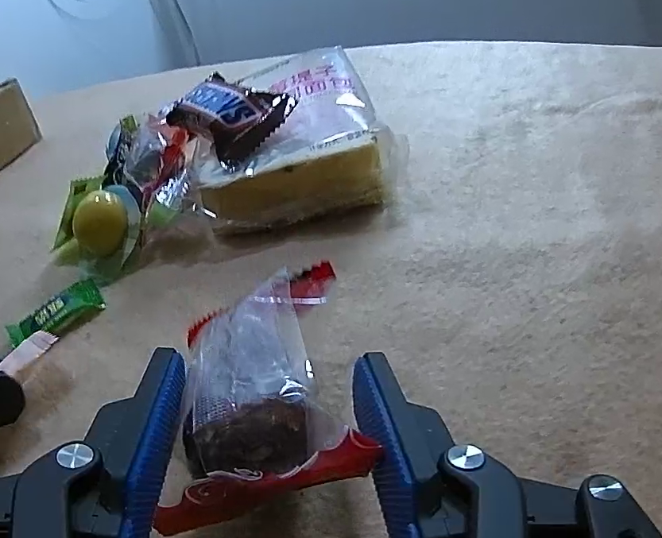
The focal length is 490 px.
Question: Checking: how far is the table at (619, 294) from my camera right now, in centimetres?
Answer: I'd say 14.9 centimetres.

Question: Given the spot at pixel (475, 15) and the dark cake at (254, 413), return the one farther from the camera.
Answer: The spot at pixel (475, 15), I'd say.

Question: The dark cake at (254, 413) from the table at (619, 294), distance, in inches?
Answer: 5.0 inches or so.

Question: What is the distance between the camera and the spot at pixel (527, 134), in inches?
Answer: 9.4 inches.

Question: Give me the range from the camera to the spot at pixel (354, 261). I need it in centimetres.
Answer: About 18.8 centimetres.

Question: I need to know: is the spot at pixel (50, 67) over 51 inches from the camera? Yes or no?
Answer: no

